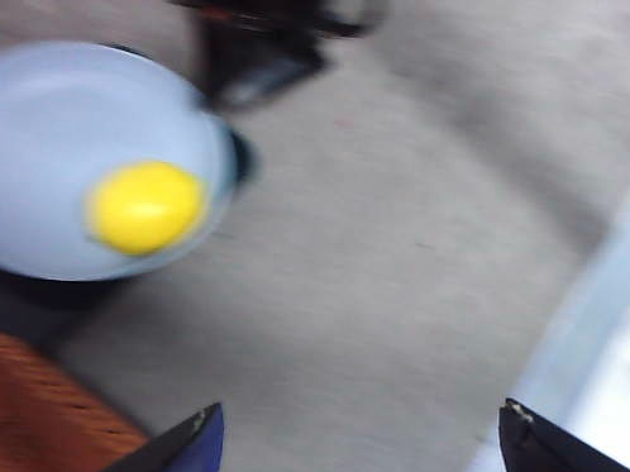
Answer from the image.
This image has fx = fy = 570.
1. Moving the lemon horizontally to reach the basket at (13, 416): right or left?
Left.
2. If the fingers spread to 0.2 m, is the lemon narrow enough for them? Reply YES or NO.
YES.
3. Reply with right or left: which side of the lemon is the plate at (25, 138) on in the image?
Left.
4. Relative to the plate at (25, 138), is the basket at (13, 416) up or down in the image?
Down.
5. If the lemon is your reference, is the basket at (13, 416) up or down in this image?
Down.
